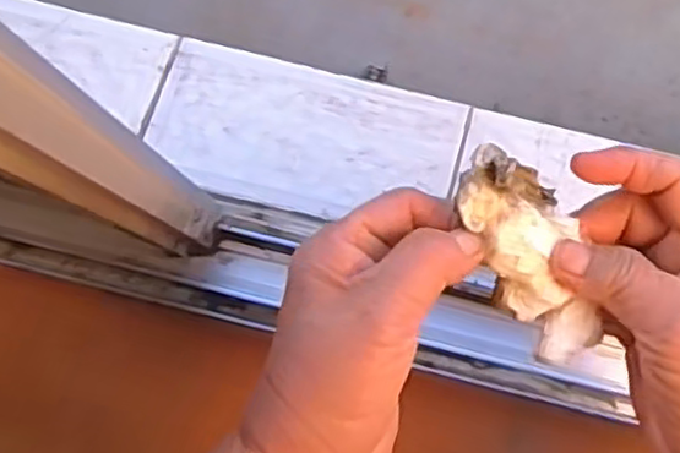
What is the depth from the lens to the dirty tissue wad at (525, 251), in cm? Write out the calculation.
Edges: (486, 142), (575, 355)
Physical size across the view ≈ 9.3 cm
Size in pixels = √((575 - 486)² + (355 - 142)²) = 231 px
Focal length ≈ 830 px
Distance = focal length · physical size / size in pixels = 830 · 9.3 / 231 = 33.4 cm
